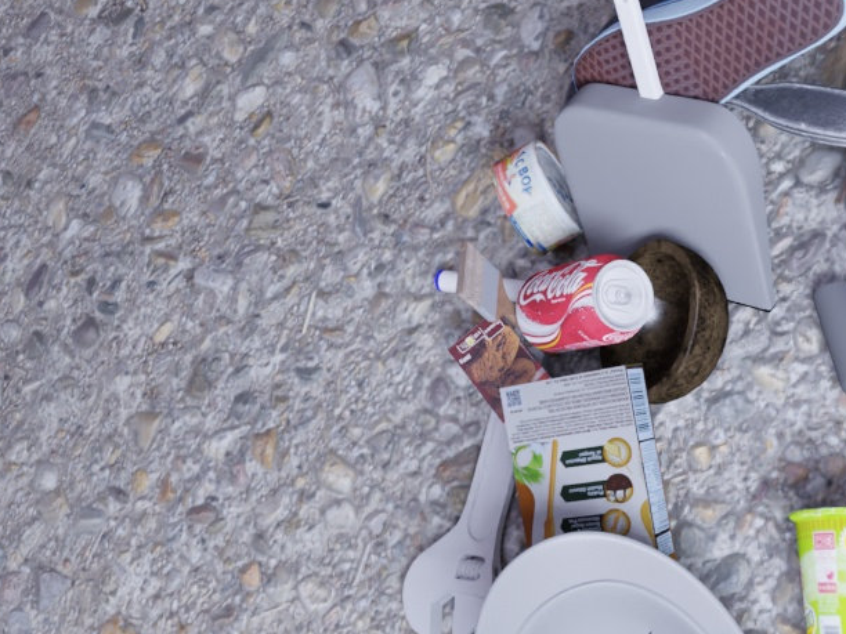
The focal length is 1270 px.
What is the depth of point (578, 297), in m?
0.90
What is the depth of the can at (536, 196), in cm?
102.5
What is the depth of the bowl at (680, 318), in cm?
93.3
